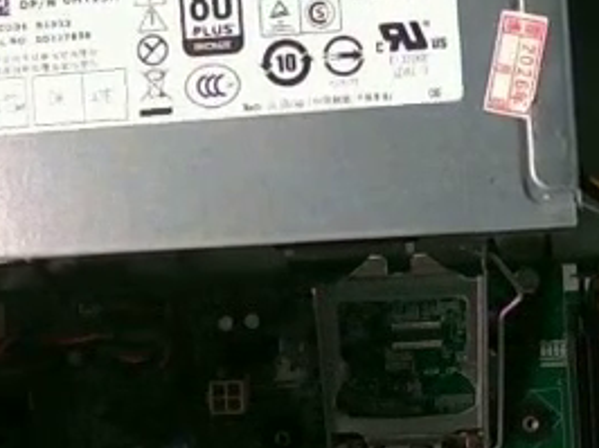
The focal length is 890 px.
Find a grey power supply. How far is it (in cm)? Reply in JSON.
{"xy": [133, 178], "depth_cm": 12.8}
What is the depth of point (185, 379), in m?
0.27
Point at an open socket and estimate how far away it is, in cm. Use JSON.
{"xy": [406, 356], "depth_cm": 26.9}
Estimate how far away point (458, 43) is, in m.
0.13
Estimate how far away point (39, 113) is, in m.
0.13
